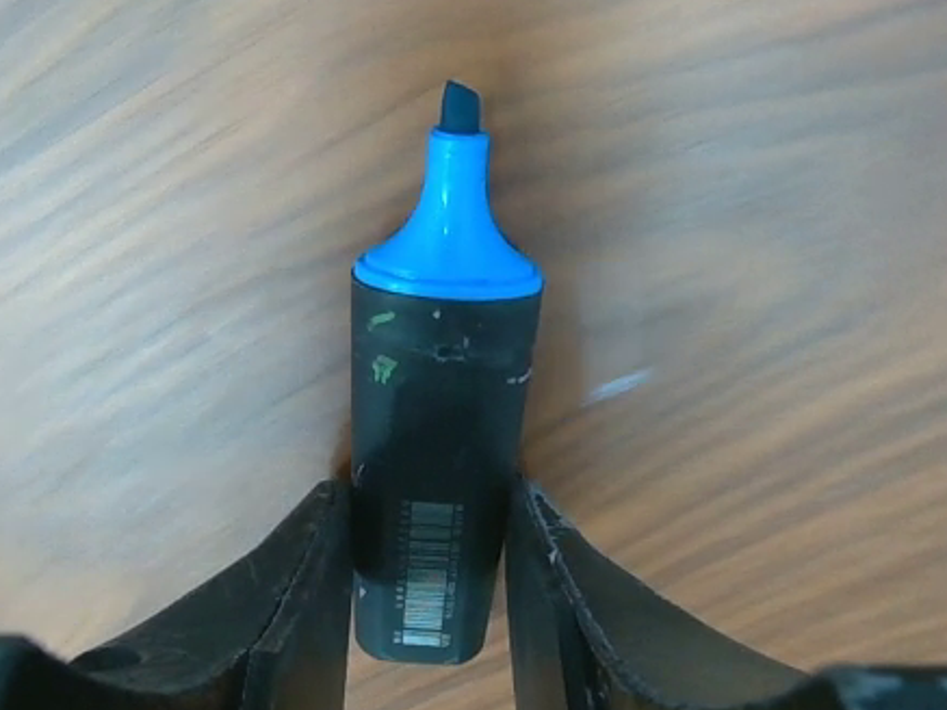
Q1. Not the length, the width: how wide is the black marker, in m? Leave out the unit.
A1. 0.027

